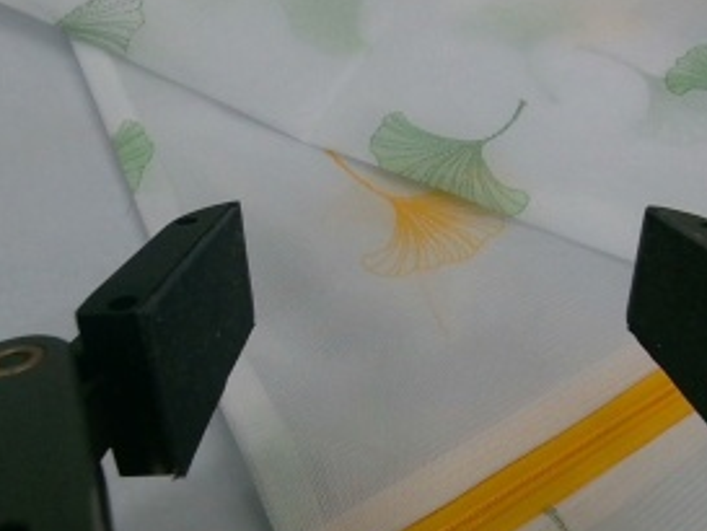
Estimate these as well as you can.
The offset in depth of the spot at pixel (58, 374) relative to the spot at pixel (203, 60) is -131mm.
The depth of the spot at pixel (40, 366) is 71mm.
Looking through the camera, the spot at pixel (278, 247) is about 157mm away.
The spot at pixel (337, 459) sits 127mm from the camera.
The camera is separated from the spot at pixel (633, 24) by 211mm.
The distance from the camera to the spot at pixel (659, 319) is 95mm.
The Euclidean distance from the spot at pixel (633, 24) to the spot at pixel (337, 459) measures 198mm.
